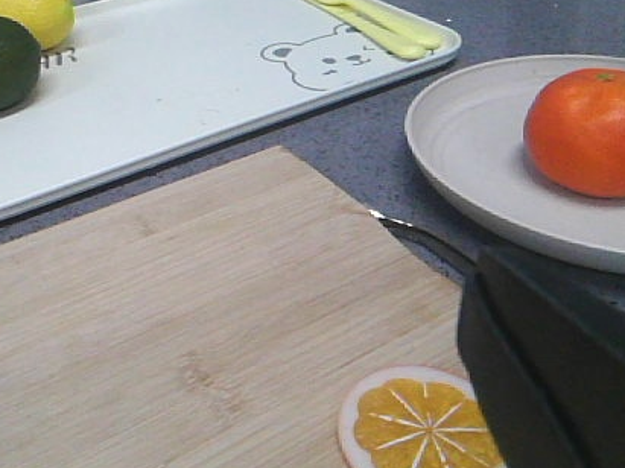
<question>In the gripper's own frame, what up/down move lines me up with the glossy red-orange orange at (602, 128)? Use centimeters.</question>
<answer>Down 5.5 cm.</answer>
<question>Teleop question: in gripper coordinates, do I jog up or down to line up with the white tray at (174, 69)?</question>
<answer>Down.</answer>
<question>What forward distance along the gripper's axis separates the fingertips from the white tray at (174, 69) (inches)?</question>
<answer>Roughly 17.0 in.</answer>
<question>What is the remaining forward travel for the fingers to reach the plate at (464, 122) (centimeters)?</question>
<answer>Roughly 32.3 cm.</answer>
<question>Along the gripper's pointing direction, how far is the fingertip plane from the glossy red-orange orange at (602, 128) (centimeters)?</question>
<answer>Roughly 24.1 cm.</answer>
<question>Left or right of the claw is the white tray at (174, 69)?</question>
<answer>Left.</answer>
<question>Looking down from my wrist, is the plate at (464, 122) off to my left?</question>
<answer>No.</answer>
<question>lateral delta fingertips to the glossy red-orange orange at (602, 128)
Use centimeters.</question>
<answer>Right 18.8 cm.</answer>
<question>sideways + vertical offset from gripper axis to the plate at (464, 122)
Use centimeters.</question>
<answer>Right 15.1 cm, down 8.2 cm.</answer>
